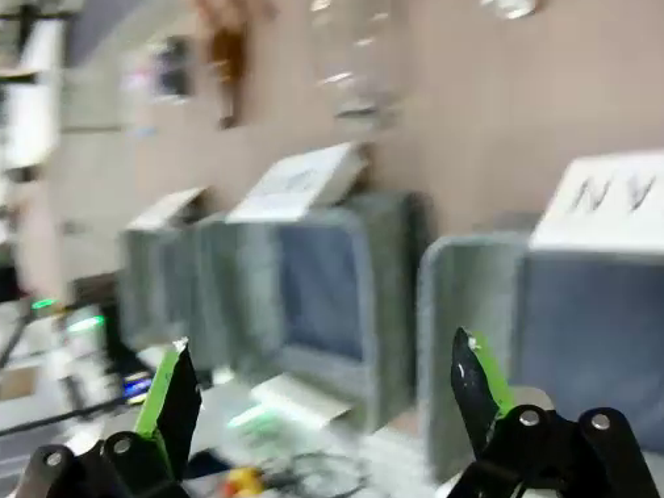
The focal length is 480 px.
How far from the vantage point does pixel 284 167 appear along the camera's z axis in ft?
1.680

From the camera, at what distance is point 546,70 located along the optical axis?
349 millimetres

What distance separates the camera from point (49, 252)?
1.661 m

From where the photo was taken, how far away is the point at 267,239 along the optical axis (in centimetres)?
58.8

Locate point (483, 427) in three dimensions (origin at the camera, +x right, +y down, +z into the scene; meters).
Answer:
(0.038, 0.045, 0.110)

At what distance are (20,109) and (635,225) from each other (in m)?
2.306

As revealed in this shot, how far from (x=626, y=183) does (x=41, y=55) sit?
198.6 cm

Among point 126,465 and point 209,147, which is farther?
point 209,147

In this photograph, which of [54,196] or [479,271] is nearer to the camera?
[479,271]

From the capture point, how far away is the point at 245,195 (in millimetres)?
639

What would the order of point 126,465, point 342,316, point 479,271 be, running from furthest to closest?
point 342,316 → point 479,271 → point 126,465

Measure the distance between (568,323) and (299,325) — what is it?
32.3 centimetres

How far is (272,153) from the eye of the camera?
0.587 m

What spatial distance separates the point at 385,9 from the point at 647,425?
0.463 metres

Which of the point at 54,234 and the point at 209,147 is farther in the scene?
the point at 54,234

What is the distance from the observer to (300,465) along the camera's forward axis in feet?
2.830

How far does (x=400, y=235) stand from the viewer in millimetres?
423

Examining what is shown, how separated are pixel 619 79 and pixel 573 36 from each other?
0.053 meters

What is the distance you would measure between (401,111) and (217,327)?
343 millimetres

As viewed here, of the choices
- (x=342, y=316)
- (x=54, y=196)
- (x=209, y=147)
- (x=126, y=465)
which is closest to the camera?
(x=126, y=465)

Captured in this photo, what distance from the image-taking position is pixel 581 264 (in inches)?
13.80

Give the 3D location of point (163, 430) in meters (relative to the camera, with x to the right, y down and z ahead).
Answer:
(-0.040, 0.044, 0.105)

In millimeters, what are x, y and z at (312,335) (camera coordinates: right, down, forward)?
(-23, 103, 561)
